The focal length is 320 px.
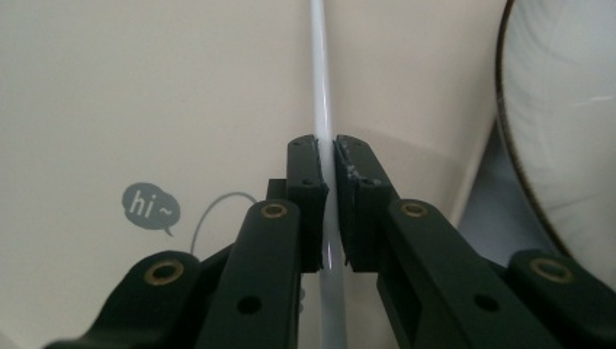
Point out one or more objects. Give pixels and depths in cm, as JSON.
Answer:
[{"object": "chopstick", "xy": [320, 74], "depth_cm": 12.3}, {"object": "tray", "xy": [147, 95], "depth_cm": 15.0}]

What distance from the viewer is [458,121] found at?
10.5 centimetres

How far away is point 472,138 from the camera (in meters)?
0.101

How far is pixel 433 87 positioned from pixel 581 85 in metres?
0.043

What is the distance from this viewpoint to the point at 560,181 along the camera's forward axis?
0.090 metres

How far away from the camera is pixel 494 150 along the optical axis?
0.328 feet

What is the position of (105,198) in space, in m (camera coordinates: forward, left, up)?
(0.140, 0.090, -0.011)

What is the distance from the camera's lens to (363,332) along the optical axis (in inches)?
3.53

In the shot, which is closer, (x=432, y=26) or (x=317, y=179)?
(x=317, y=179)

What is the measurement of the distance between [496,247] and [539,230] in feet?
0.042

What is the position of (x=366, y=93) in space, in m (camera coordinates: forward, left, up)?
(0.118, -0.022, 0.030)

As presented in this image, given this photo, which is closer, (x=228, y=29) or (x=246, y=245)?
(x=246, y=245)

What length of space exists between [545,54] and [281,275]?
0.346 ft

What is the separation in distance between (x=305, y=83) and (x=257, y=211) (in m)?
0.069

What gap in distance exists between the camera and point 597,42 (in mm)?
98

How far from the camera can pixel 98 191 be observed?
0.143 m

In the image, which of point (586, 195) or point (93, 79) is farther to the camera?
point (93, 79)

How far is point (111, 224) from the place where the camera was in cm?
13.5
